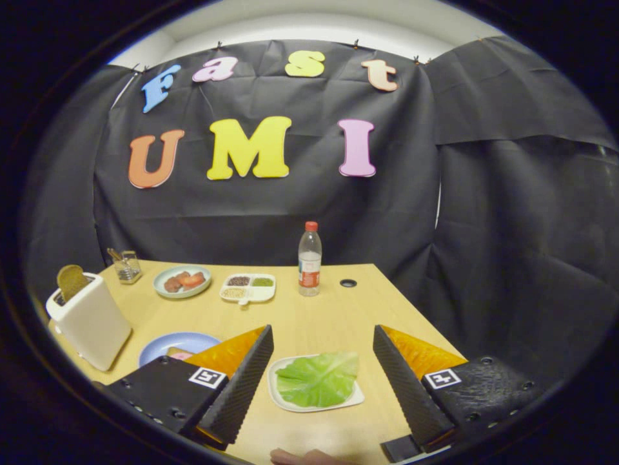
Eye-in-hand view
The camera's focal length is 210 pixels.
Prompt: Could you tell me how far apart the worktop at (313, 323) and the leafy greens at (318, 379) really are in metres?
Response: 0.18 m

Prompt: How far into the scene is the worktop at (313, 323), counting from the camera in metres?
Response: 0.44 m

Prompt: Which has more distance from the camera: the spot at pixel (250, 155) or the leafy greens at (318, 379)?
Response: The spot at pixel (250, 155)

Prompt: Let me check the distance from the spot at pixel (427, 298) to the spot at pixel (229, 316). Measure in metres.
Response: 0.93 m

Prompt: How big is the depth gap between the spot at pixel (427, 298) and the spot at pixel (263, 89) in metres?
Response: 0.18 m

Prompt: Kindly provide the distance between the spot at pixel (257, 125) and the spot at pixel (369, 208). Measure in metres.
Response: 0.67 m

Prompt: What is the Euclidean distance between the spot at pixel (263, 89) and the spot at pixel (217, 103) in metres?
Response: 0.22 m

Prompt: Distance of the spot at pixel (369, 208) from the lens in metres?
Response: 0.92 m

